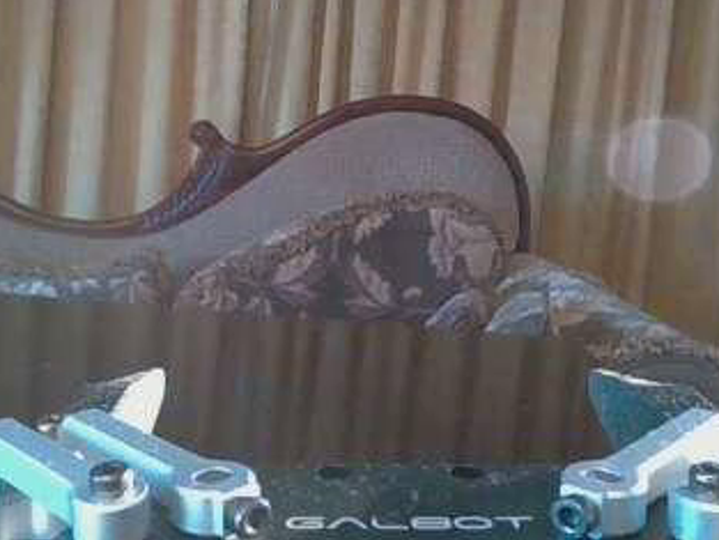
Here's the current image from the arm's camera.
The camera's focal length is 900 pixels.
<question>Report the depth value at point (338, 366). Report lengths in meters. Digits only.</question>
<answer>0.84</answer>
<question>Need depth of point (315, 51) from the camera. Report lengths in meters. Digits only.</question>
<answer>2.62</answer>
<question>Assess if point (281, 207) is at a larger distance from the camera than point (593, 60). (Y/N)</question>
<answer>N</answer>
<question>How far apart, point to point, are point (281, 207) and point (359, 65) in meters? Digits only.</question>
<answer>0.76</answer>
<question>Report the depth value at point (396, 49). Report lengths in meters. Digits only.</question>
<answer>2.68</answer>
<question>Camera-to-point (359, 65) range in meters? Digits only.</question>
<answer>2.67</answer>
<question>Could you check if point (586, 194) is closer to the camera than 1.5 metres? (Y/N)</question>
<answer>N</answer>
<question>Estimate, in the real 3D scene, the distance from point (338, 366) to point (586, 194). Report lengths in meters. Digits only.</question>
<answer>2.13</answer>
